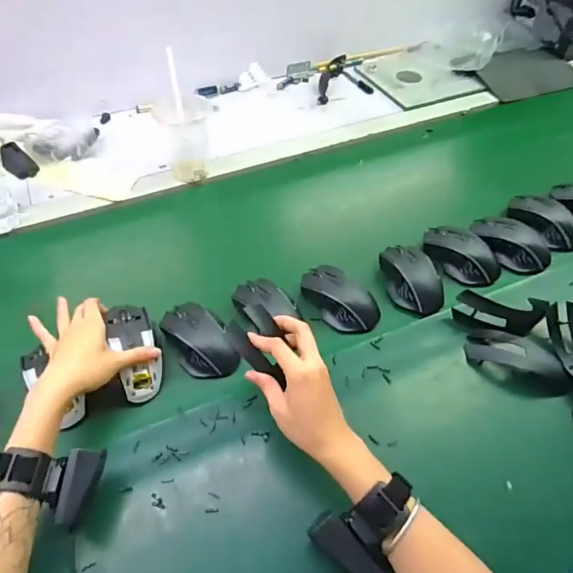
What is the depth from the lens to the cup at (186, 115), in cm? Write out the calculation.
Edge pixels: (165, 49), (206, 173)
True size parallel to the image plane: about 21.9 cm
Apparent size = sqrt((206 - 165)^2 + (173 - 49)^2) = 131 px
Focal length: about 440 px
Depth = focal length * true size / apparent size = 440 * 21.9 / 131 = 73.6 cm
